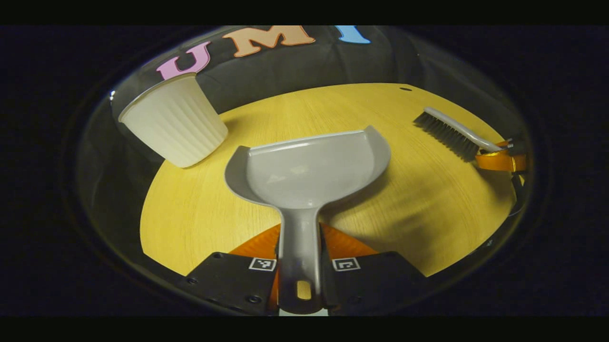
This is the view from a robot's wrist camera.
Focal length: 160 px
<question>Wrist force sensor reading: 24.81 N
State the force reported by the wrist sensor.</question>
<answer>The wrist sensor reports a force of 24.81 N.</answer>
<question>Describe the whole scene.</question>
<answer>A gripper holds a grey dustpan over a round, light wooden table. A white ribbed bin stands on the left, and a brush with dark bristles is on the right, held by an orange gripper. Colourful letters are attached to a dark surface in the background.</answer>
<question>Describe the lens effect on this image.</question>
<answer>Wide fisheye distortion with dark edges</answer>
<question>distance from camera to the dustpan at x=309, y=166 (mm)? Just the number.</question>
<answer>195</answer>
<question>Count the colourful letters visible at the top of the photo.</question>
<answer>Three letters</answer>
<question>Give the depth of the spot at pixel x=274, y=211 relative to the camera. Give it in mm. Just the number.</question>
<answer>166</answer>
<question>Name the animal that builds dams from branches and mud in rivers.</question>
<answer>The beaver</answer>
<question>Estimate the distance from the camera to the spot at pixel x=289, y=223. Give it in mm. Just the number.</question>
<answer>118</answer>
